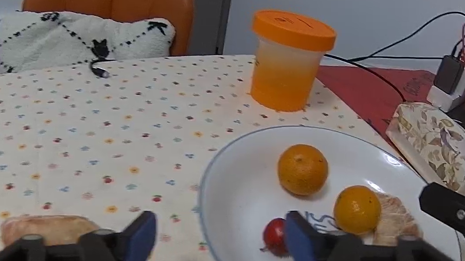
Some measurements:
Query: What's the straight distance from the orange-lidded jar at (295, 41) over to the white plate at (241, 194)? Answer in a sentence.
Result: The distance from the orange-lidded jar at (295, 41) to the white plate at (241, 194) is 0.185 metres.
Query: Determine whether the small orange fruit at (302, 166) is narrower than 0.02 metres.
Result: No
